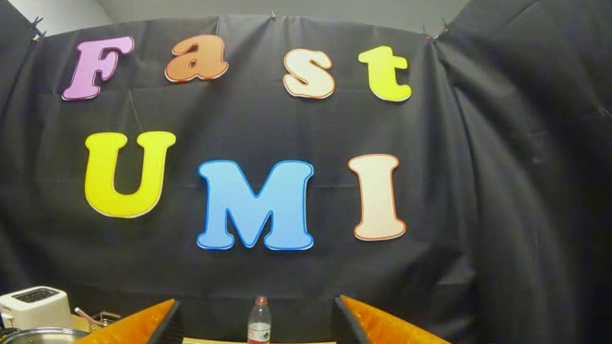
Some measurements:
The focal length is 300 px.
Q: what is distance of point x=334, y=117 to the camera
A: Approximately 0.970 meters.
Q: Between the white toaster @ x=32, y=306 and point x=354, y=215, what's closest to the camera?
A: The white toaster @ x=32, y=306 is nearer.
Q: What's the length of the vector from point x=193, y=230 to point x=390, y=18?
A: 2.731 meters or so.
